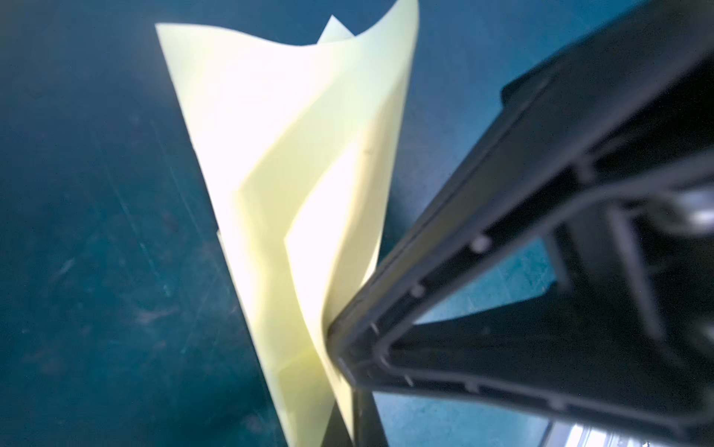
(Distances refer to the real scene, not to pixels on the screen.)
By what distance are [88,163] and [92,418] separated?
7.0cm

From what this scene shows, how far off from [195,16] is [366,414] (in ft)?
0.443

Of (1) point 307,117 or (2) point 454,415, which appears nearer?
(1) point 307,117

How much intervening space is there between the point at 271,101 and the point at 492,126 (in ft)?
0.248

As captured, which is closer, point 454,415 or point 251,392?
point 251,392

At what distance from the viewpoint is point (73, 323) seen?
0.071 meters

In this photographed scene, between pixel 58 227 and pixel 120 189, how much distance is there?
1.8cm

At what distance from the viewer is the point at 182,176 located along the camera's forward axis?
0.275 ft

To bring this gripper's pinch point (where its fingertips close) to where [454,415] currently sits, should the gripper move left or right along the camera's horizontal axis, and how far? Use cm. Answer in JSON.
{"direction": "right", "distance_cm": 5.0}

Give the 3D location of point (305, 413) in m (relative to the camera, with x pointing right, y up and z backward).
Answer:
(-0.018, -0.064, -0.093)

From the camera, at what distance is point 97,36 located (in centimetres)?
7.8

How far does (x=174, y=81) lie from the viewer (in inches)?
3.32

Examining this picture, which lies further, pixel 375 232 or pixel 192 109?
pixel 375 232

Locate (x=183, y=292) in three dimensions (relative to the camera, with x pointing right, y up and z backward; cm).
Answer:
(-5.6, -1.9, -8.2)

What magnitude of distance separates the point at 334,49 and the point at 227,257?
9.0cm

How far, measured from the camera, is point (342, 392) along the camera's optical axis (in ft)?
0.272

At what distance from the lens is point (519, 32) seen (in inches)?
6.56

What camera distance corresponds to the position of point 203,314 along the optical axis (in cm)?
8.4

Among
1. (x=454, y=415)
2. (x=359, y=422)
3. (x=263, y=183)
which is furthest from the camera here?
(x=454, y=415)

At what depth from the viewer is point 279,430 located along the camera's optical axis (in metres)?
0.091

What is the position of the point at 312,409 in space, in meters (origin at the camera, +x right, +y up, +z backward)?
(-0.016, -0.063, -0.094)

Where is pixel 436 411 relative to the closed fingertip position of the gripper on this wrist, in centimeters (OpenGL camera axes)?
(3.9, -2.8, -2.4)

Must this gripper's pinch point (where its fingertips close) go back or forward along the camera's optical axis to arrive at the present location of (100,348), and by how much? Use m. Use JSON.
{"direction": "back", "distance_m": 0.021}

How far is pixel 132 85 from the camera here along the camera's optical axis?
81 millimetres

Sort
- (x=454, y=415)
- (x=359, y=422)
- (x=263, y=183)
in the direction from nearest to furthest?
(x=359, y=422)
(x=263, y=183)
(x=454, y=415)

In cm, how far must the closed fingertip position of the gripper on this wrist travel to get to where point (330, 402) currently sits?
1.4

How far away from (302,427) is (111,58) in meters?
0.134
